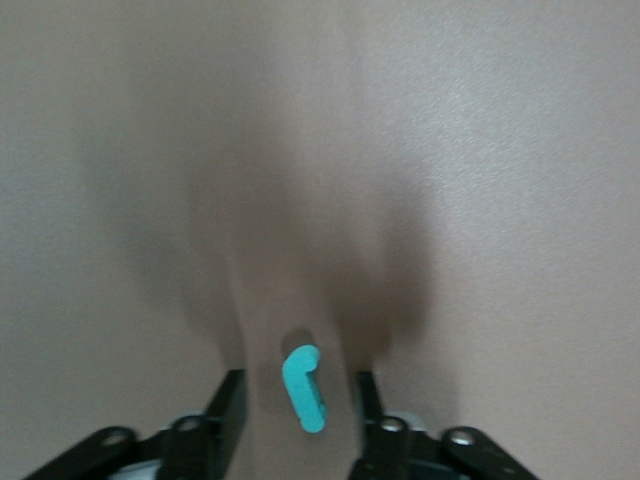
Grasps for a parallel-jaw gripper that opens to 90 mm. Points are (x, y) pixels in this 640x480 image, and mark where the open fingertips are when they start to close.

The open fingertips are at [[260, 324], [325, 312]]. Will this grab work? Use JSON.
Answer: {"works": false, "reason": "misses"}

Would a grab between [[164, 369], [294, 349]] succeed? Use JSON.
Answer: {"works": false, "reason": "finger_hits_object"}

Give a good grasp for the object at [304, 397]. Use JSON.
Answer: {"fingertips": [[261, 386], [349, 382]]}

